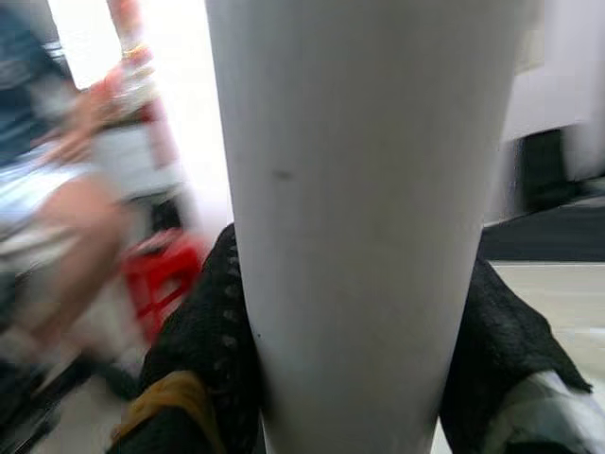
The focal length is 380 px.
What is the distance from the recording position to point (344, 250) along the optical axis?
0.05m

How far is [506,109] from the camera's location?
0.06 metres

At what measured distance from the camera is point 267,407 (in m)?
0.07

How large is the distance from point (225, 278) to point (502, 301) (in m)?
0.04

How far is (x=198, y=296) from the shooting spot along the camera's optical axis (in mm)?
62

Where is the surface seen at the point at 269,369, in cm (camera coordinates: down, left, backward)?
(2.3, 0.6, -6.0)

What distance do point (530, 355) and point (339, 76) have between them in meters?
0.05

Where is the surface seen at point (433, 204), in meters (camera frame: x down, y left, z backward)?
(-0.003, -0.018, -0.053)

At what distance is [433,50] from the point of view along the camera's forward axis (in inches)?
1.84

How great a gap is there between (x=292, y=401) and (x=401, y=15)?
0.184 ft

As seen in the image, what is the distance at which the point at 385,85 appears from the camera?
0.05m

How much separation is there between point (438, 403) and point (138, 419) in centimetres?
4.7

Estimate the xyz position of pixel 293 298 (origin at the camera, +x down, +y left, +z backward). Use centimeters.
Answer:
(1.0, 0.2, -5.2)

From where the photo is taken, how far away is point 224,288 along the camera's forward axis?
63mm

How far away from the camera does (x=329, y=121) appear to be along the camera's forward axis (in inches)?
1.98

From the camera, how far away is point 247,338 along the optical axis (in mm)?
59

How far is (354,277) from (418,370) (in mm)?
18

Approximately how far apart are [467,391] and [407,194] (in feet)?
0.11
